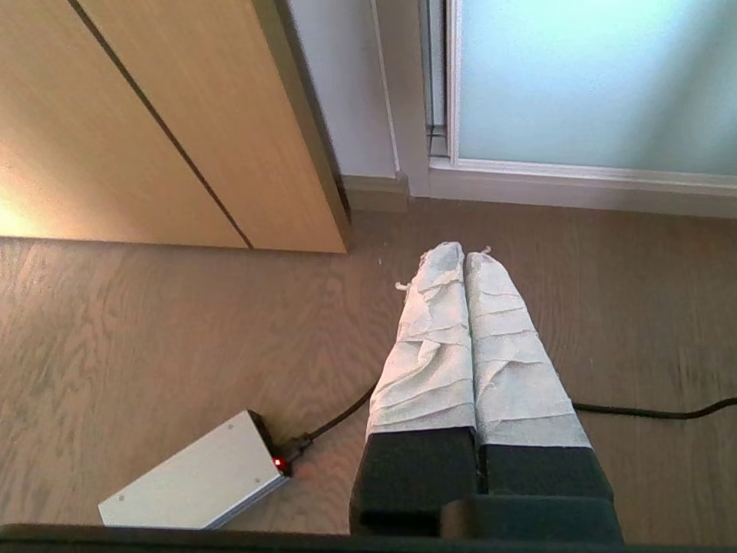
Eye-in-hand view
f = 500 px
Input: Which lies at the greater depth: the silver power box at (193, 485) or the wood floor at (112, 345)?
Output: The wood floor is more distant.
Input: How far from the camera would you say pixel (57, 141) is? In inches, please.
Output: Maybe 24.5 inches.
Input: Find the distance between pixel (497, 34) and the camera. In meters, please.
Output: I'd estimate 0.555 meters.
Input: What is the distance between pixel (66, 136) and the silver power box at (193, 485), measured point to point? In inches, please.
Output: 17.5 inches or so.
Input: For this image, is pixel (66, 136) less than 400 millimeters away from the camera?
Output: no
